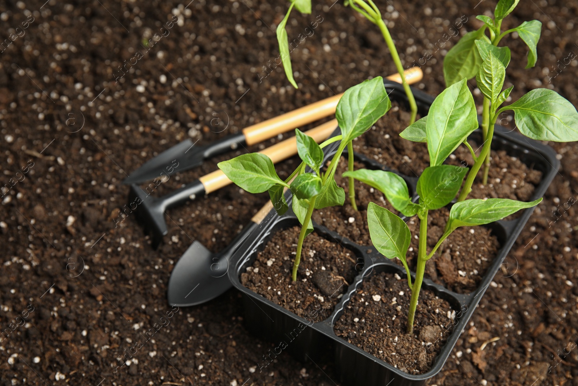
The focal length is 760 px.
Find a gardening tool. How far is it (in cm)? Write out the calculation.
Position in the image: (247, 136)
Edge pixels: (123, 182), (421, 71)
Apparent size = √((421 - 123)² + (182 - 71)²) = 318 px
Real size ≈ 22.1 cm
Depth = focal length × real size / apparent size = 760 × 22.1 / 318 = 52.8 cm
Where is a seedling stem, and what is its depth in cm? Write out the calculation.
Position in the image: (419, 269)
Edge pixels: (410, 333), (426, 209)
Apparent size = √((426 - 410)² + (333 - 209)²) = 125 px
Real size ≈ 6.0 cm
Depth = focal length × real size / apparent size = 760 × 6.0 / 125 = 36.5 cm
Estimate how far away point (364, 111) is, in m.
0.347
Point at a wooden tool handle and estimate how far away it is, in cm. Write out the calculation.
Position in the image: (310, 113)
Edge pixels: (246, 138), (421, 72)
Apparent size = √((421 - 246)² + (138 - 72)²) = 187 px
Real size ≈ 13.1 cm
Depth = focal length × real size / apparent size = 760 × 13.1 / 187 = 53.2 cm
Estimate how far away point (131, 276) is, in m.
0.486
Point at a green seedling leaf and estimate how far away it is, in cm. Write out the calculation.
Position in the image: (484, 211)
Edge pixels: (449, 217), (541, 199)
Apparent size = √((541 - 449)² + (217 - 199)²) = 94 px
Real size ≈ 4.1 cm
Depth = focal length × real size / apparent size = 760 × 4.1 / 94 = 33.1 cm
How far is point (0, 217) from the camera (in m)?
0.508
